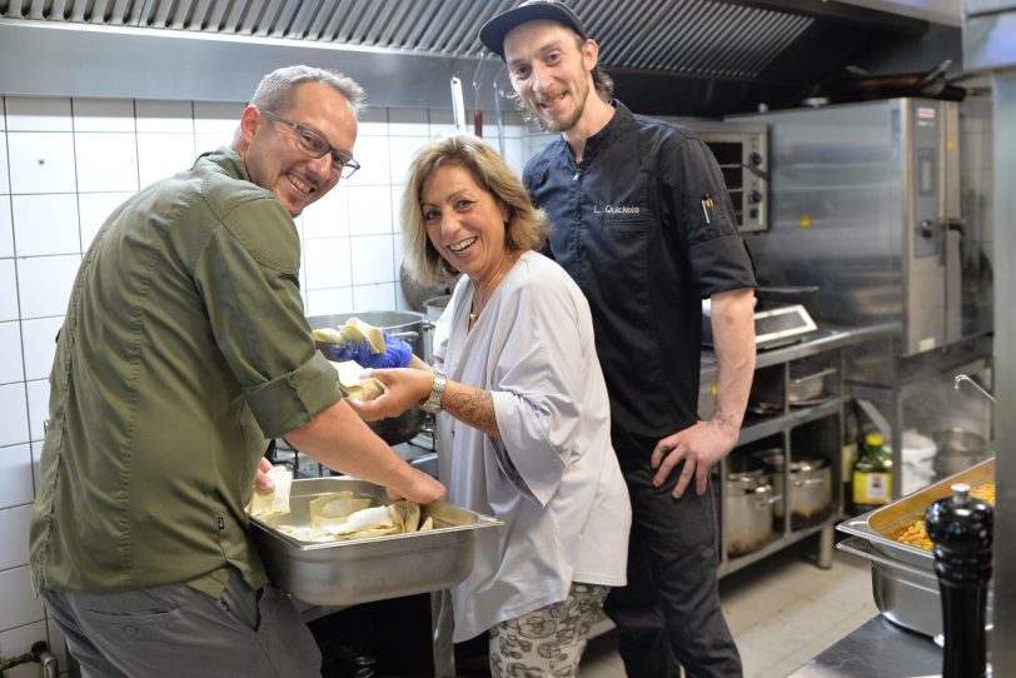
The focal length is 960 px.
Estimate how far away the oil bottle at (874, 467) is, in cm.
390.6
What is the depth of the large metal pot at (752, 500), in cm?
346.1
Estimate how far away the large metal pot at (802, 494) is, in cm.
373.2
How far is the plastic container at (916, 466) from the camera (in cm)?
410.2
